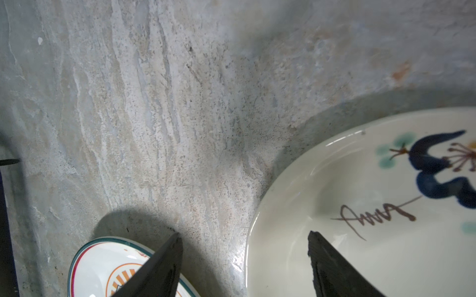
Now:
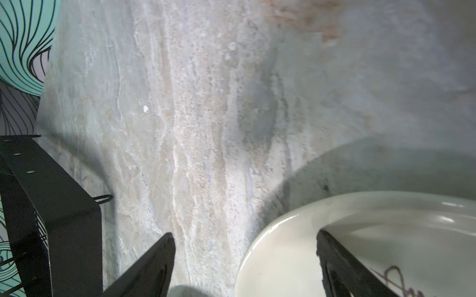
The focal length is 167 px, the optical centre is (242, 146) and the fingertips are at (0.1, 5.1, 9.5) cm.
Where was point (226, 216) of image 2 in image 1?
[128, 116]
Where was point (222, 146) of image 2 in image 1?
[114, 48]
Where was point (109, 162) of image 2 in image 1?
[9, 121]
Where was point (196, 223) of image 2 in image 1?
[105, 138]
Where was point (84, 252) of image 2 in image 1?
out of view
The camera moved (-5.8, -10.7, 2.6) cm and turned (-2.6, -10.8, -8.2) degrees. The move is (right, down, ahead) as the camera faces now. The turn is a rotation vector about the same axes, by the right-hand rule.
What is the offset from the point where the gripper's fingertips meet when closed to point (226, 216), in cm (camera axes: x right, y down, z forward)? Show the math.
In image 1: (128, 116)
Lens distortion: small
With the camera's turn undone = (128, 116) rotated by (2.6, 10.8, 8.2) degrees = (174, 99)
Parallax in y = 99 - 216 = -117 px
Pixels from centre = 99 - 146 = -47 px
Depth = (focal length * move down - pixels from centre * move ahead) / parallax = (167 * (-10.7) - (-47) * 2.6) / (-117) = (-1786.9 - (-122.2)) / (-117) = -1664.7 / (-117) = 14.2 cm
Right of the camera ≈ -1.4 cm
Down from the camera ≈ 5.6 cm
From the fingertips = (right, down, depth) - fingertips = (-1.4, 5.6, 14.2) - (0.1, 5.1, 9.5) = (-1.5, 0.5, 4.7) cm
Would closing now pinch that exact spot? no
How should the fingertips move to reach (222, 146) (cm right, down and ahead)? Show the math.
In image 1: (114, 48)
Lens distortion: small
With the camera's turn undone = (114, 48) rotated by (2.6, 10.8, 8.2) degrees = (169, 35)
Parallax in y = 35 - 146 = -111 px
Pixels from centre = 35 - 146 = -111 px
Depth = (focal length * move down - pixels from centre * move ahead) / parallax = (167 * (-10.7) - (-111) * 2.6) / (-111) = (-1786.9 - (-288.6)) / (-111) = -1498.3 / (-111) = 13.5 cm
Right of the camera = (x - centre x) * depth / focal length = (222 - 242) * 13.5 / 167 = -1.6 cm
Down from the camera = (y - centre y) * depth / focal length = (146 - 146) * 13.5 / 167 = 0.0 cm
From the fingertips = (right, down, depth) - fingertips = (-1.6, 0.0, 13.5) - (0.1, 5.1, 9.5) = (-1.7, -5.1, 4.0) cm
Would closing now pinch that exact spot? no
